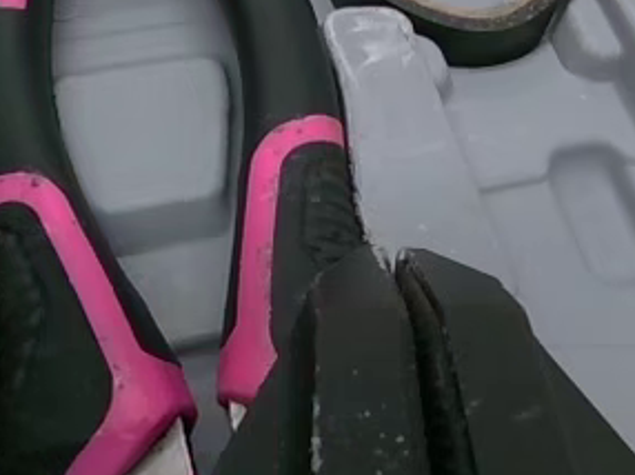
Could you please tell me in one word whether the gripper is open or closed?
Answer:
Closed
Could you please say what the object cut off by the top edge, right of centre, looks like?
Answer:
A roll of dark tape
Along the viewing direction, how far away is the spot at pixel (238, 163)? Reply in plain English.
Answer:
I'd estimate 12.7 cm.
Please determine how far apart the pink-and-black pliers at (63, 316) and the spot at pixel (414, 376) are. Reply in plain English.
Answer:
The distance is about 4.9 cm.
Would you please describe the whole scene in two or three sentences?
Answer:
A hand tool with pink-and-black handles lies on the left, on a grey, moulded plastic surface with raised and recessed shapes. Dark gripper fingers reach up from the bottom of the picture, and part of a dark, ring-shaped roll is visible at the top.
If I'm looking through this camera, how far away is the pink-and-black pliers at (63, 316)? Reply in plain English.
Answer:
Looks like 10.1 cm.
